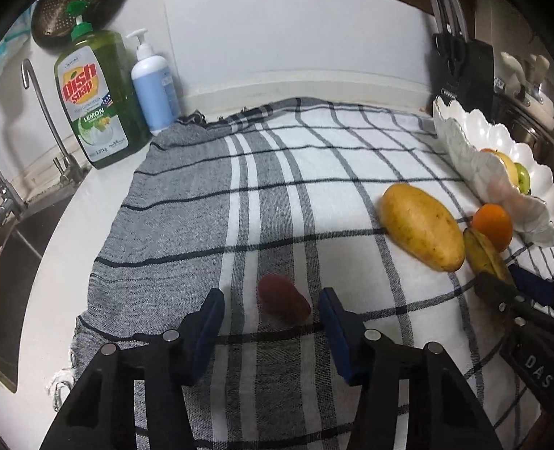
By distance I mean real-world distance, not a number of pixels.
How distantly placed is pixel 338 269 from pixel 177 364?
11.0cm

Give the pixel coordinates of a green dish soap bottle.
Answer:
[96, 110]

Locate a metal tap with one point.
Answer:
(42, 99)

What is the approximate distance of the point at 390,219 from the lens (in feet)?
0.453

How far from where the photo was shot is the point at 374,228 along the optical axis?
0.526 feet

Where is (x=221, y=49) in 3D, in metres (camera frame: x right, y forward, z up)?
(-0.090, 0.279, 0.297)

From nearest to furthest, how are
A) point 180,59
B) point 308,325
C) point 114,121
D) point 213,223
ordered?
point 308,325, point 213,223, point 114,121, point 180,59

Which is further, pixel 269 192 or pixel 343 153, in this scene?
pixel 343 153

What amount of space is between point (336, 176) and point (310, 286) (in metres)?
0.118

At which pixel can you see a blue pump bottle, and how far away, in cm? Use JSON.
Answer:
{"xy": [154, 88], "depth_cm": 24.5}

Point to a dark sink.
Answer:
(16, 266)

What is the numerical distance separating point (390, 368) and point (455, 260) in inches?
3.96

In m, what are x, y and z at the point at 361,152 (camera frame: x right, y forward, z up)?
(0.098, 0.236, 0.085)

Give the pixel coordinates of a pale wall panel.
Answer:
[292,38]

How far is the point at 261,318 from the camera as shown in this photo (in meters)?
0.120

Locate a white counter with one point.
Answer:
(74, 222)

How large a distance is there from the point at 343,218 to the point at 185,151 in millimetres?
203

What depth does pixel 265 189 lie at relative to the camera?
195 millimetres

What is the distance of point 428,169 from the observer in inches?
8.48

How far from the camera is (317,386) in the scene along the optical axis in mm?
92

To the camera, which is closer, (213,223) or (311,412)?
(311,412)

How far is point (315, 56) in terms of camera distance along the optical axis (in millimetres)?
313

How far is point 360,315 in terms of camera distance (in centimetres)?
11.7
